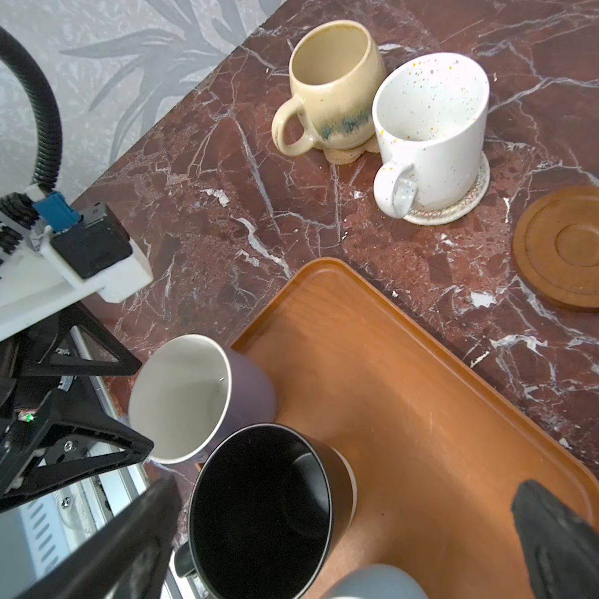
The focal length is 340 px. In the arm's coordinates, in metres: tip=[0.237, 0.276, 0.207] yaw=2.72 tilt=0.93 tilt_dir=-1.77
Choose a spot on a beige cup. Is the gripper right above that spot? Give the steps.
Beige cup: at (335, 101)
Where the gripper would land: (408, 475)
Gap right in the image ≈ -0.033 m
Gap up in the image ≈ 0.304 m
Image right, in the arm's axes = (cos(yaw), sin(yaw)) = (cos(2.72), sin(2.72)) = (-0.912, 0.409)
Image up, in the arm's axes = (-sin(yaw), cos(yaw)) = (-0.409, -0.912)
Move = gap right × image right + gap up × image up = -0.033 × (-0.912, 0.409) + 0.304 × (-0.409, -0.912) = (-0.094, -0.291) m
Goal = tip + move = (0.237, 0.276) + (-0.094, -0.291) = (0.143, -0.015) m
Length of the move = √((-0.094)² + (-0.291)²) = 0.306 m
Lined up (within 0.02 m)? 0.306 ≥ 0.02, so no
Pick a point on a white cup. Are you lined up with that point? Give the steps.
White cup: at (432, 96)
Where the gripper would land: (408, 475)
Gap right in the image ≈ 0.054 m
Gap up in the image ≈ 0.294 m
Image right, in the arm's axes = (cos(yaw), sin(yaw)) = (cos(2.72), sin(2.72)) = (-0.912, 0.409)
Image up, in the arm's axes = (-sin(yaw), cos(yaw)) = (-0.409, -0.912)
Move = gap right × image right + gap up × image up = 0.054 × (-0.912, 0.409) + 0.294 × (-0.409, -0.912) = (-0.169, -0.246) m
Goal = tip + move = (0.237, 0.276) + (-0.169, -0.246) = (0.068, 0.030) m
Length of the move = √((-0.169)² + (-0.246)²) = 0.298 m
Lined up (within 0.02 m)? 0.298 ≥ 0.02, so no
